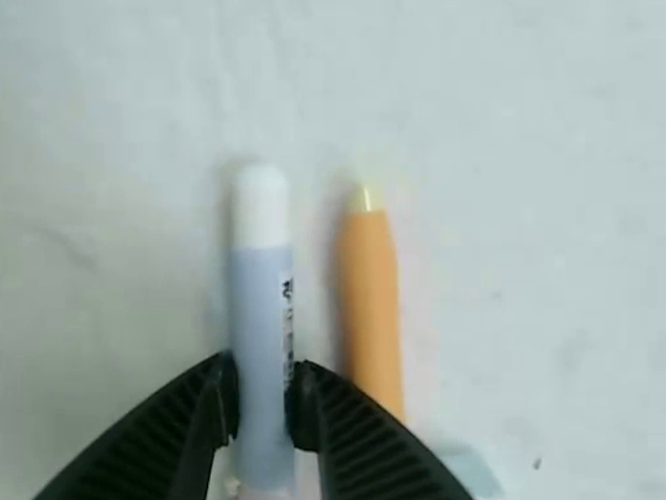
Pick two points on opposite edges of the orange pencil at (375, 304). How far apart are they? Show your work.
Physical size ~ 1.2 cm
Edges: (342, 306), (398, 303)
Size in pixels = sqrt((398 - 342)**2 + (306 - 303)**2) = 56 px
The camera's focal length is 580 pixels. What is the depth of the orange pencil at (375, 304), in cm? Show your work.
Depth = focal length * physical size / size in pixels = 580 * 1.2 / 56 = 12.4 cm
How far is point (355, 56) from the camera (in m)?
0.122
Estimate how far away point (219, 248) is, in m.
0.133
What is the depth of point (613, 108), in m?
0.123
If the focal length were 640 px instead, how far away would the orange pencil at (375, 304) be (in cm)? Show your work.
Depth = focal length * physical size / size in pixels = 640 * 1.2 / 56 = 13.7 cm
